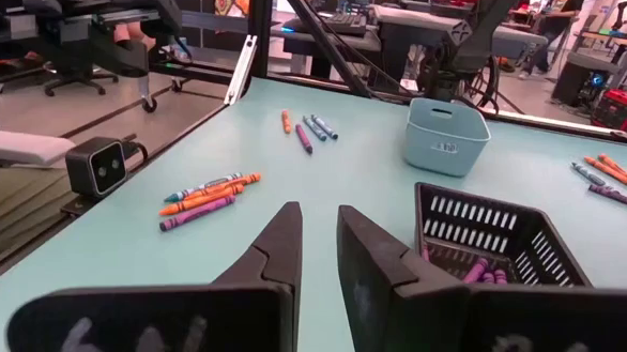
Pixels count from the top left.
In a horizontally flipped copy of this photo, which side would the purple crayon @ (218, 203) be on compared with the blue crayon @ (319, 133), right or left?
right
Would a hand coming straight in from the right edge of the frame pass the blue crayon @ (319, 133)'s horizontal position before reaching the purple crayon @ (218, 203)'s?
yes
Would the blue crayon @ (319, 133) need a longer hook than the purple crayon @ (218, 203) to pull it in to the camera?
yes
